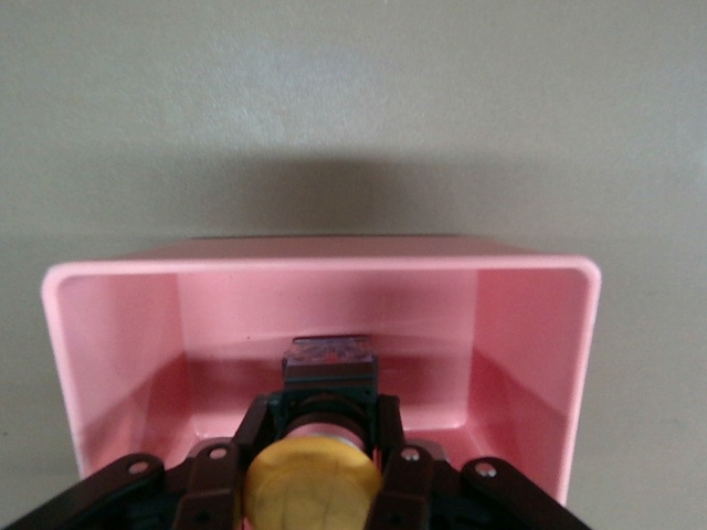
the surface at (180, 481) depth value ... 11.2 cm
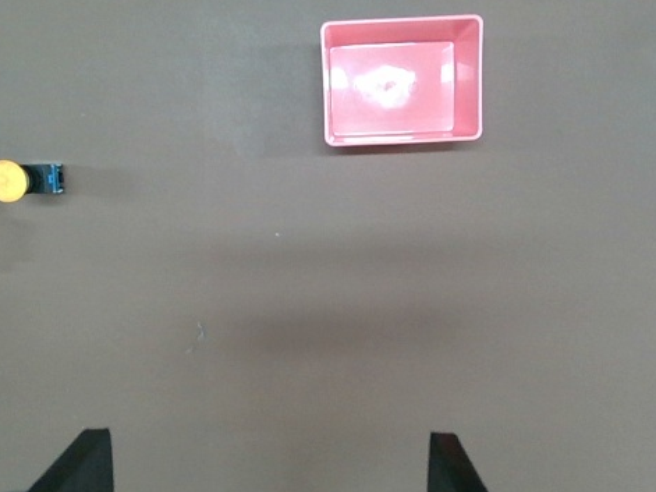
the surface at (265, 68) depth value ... 55.0 cm
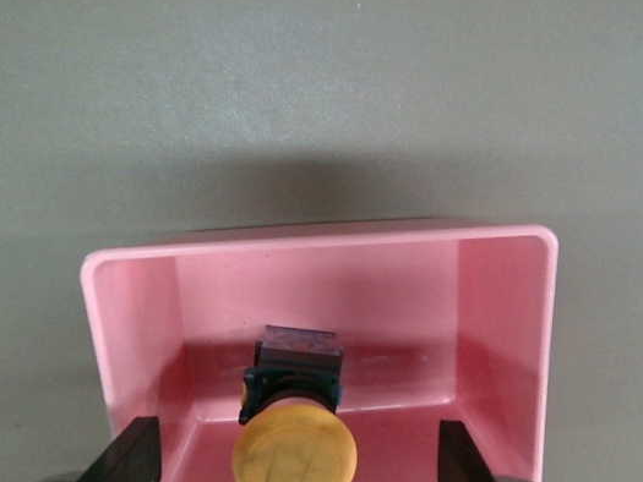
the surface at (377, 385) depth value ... 22.8 cm
